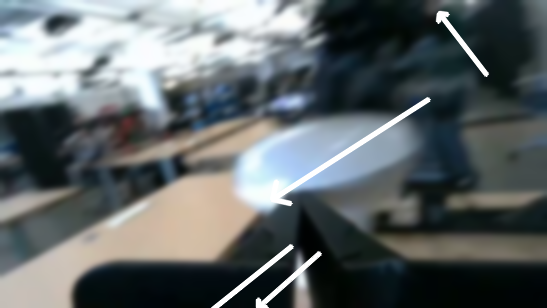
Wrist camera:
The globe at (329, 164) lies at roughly 5.4 inches from the camera.
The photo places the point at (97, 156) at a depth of 122.9 inches.
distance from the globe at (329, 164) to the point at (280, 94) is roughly 6.3 inches
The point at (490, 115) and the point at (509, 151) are 54.1 inches apart.
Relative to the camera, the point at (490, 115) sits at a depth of 147.3 inches.
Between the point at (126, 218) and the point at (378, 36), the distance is 46.7 inches.
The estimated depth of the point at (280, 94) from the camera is 11.1 inches.
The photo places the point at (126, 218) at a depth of 44.2 inches.
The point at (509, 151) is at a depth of 104.5 inches.
